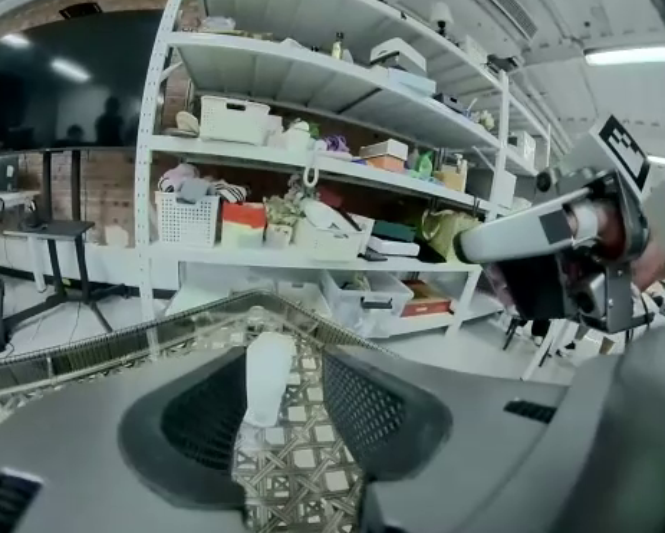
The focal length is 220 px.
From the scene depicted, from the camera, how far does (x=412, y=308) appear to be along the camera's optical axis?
149.5 cm

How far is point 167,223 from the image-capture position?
0.657 m

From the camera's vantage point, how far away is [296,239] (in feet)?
3.405

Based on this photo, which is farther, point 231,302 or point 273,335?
point 231,302

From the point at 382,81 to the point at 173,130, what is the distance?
34.48 inches

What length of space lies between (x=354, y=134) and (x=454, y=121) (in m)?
0.688

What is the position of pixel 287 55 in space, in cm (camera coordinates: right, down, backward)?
(-13.0, -78.3, -57.7)

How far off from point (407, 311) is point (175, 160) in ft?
5.939

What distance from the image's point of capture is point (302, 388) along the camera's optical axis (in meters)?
0.283

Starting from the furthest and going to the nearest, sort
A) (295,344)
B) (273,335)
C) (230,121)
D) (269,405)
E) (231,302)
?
(230,121), (231,302), (295,344), (273,335), (269,405)

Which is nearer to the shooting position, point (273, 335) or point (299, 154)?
point (273, 335)

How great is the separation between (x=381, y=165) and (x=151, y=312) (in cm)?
129.1

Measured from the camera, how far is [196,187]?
62.4 cm

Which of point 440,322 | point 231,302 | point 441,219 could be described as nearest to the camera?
point 231,302

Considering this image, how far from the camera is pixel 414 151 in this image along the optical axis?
54.27 inches

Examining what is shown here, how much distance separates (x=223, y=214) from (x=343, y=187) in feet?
3.218

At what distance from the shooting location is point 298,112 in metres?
1.199

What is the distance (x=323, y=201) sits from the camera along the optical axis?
43.07 inches

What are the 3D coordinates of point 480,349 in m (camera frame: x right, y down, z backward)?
(1.161, 0.658, -1.561)

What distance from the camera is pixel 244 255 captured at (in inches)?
31.87

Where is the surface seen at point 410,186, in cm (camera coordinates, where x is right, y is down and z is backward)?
(38.3, -37.7, -99.9)

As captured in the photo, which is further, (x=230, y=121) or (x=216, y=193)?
(x=216, y=193)

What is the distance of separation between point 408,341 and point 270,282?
1062 mm
